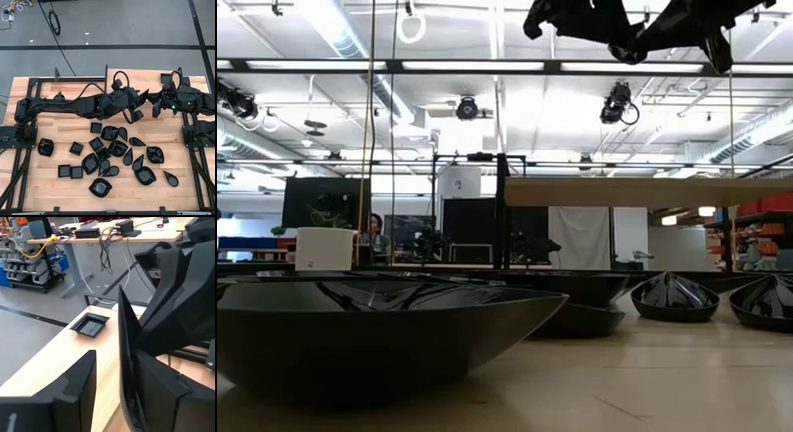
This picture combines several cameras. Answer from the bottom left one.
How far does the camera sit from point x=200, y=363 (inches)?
Approximately 18.5 inches
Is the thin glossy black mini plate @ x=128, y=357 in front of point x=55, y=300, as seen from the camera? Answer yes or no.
Yes
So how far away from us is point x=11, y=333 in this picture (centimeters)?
Approximately 216.8 centimeters
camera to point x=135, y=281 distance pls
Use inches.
Approximately 98.6 inches
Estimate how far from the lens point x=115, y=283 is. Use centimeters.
Approximately 265.1 centimeters
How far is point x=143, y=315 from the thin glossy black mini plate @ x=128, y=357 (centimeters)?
Approximately 3.6 centimeters
